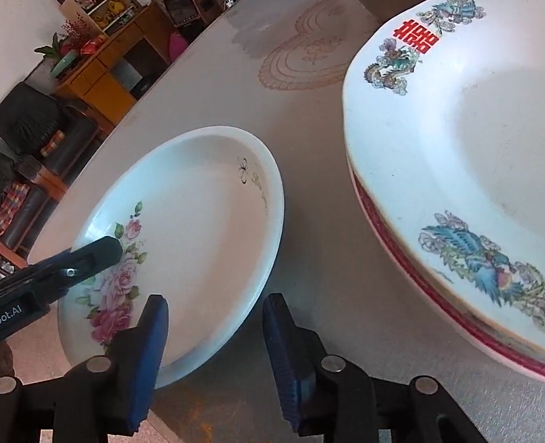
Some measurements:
Prompt: How far from the spot at pixel (288, 66) is the spot at pixel (171, 32)? (in feet) Number only.
Response: 9.4

Prompt: How much distance separates the camera from the spot at pixel (69, 83)? (in feet) Number only.
Response: 6.3

Prompt: dist the spot at pixel (390, 286) to the spot at pixel (408, 36)? (in feet) Number only.
Response: 0.4

Prompt: what depth is the spot at pixel (180, 27) at
(in feet) Number only.
Response: 7.4

Prompt: How far is the spot at pixel (408, 36) from me, looking through this camera? (in feet) Number only.
Response: 0.4

Prompt: Estimate the camera's range to the spot at pixel (390, 286). (in feet) Number only.
Response: 0.4

